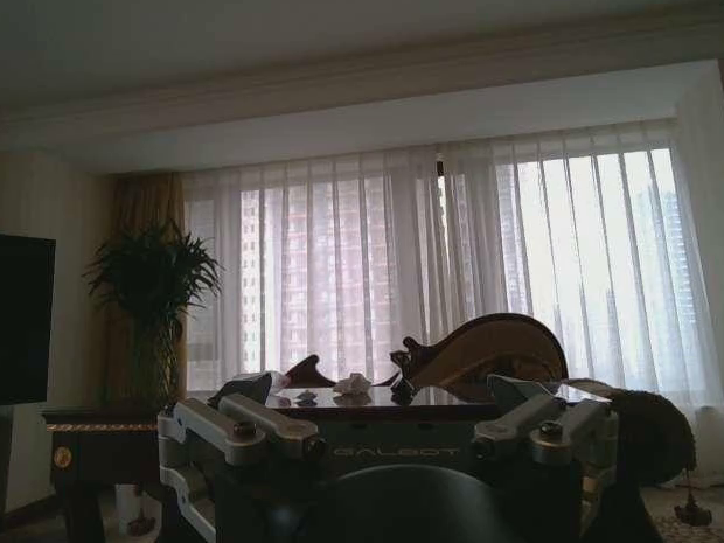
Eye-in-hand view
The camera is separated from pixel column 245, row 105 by 8.4 feet.
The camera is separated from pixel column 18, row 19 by 6.7 feet.
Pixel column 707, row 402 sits 8.9 feet from the camera.
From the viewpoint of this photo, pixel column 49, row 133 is 9.1 feet away.
